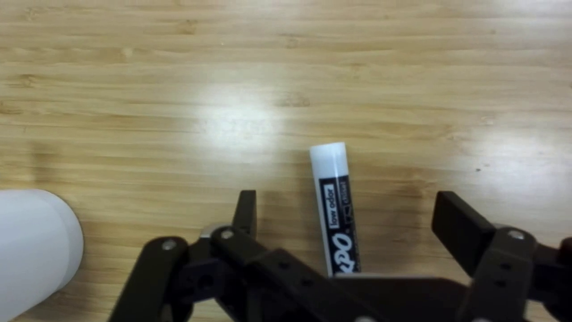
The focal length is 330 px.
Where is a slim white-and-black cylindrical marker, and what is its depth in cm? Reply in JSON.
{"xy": [328, 158], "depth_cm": 15.9}
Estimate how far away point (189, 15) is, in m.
0.182
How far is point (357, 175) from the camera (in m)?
0.177
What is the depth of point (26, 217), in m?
0.164
